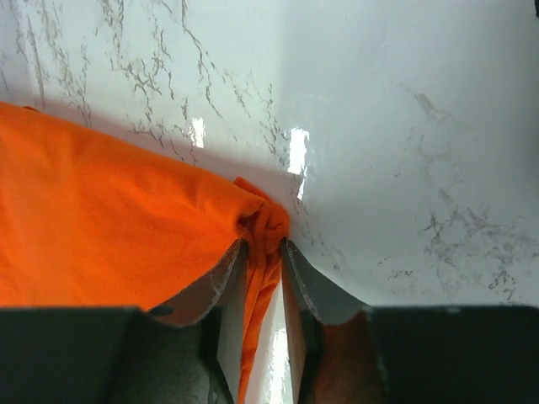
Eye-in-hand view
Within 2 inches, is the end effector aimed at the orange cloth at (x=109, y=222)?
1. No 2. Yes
1.

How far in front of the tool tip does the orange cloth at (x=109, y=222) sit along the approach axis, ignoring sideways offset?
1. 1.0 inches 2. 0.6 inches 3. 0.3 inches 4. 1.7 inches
1.

